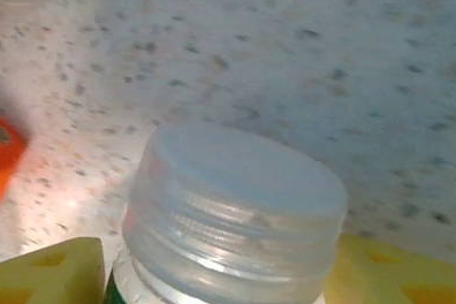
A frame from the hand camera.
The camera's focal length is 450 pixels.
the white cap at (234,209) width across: 3.8cm
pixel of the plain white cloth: plain white cloth not found
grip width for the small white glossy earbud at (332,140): not in this picture
